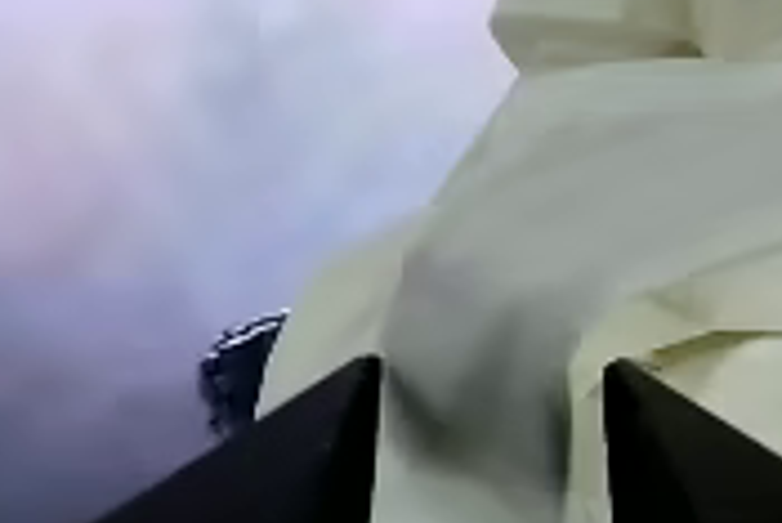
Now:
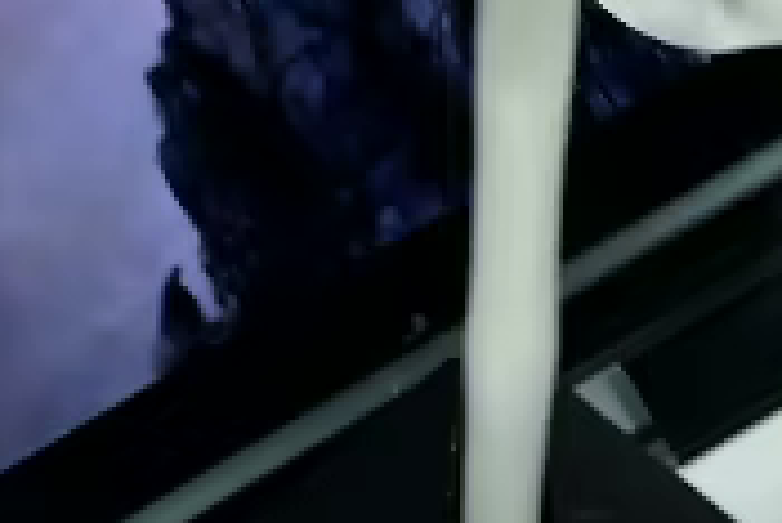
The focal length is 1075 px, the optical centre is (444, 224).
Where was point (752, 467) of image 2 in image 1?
out of view
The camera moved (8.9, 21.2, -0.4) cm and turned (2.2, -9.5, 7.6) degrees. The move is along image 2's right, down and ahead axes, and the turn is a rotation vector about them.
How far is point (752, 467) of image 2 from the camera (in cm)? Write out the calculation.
In image 1: out of view, so can't triangulate
Depth ≈ 37.7 cm
